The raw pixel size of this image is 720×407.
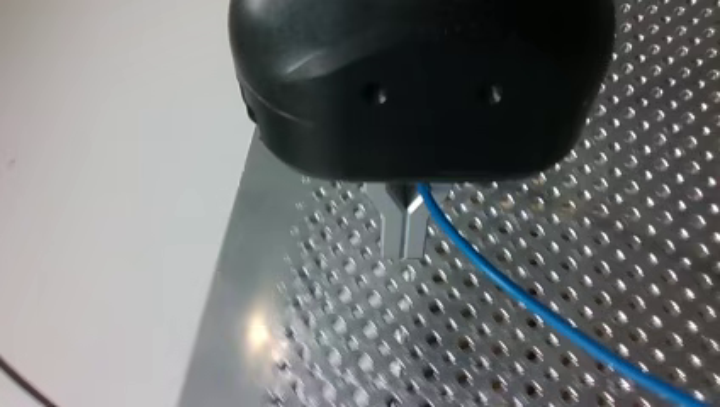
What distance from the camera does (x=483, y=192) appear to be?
35.8cm

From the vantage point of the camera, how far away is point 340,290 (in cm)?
34.1

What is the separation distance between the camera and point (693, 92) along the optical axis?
0.37 meters

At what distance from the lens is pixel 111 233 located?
37.3cm

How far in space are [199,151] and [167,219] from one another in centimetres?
5.9

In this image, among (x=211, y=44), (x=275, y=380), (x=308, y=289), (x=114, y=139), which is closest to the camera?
(x=275, y=380)

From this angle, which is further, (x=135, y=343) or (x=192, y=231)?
(x=192, y=231)

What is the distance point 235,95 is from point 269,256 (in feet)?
0.47

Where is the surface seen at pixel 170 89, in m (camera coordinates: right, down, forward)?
(-0.159, -0.106, 0.422)

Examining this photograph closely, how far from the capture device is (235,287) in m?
0.35

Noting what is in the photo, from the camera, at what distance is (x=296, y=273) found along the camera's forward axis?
34.8cm

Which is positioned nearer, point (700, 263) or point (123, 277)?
point (700, 263)

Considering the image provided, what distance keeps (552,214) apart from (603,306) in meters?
0.07

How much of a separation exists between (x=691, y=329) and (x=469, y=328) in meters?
0.13

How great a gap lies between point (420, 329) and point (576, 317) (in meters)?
0.10

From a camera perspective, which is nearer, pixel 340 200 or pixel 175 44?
pixel 340 200

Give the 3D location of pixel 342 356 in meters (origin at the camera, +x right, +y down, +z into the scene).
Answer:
(-0.015, 0.086, 0.323)

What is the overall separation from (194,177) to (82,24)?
203 millimetres

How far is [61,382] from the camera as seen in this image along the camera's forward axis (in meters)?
0.33

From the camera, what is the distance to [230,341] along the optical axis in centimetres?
33.3

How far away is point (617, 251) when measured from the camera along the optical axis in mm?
333

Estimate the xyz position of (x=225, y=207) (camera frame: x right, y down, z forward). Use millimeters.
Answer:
(-102, -9, 373)

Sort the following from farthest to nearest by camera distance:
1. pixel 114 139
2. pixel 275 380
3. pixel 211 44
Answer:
1. pixel 211 44
2. pixel 114 139
3. pixel 275 380
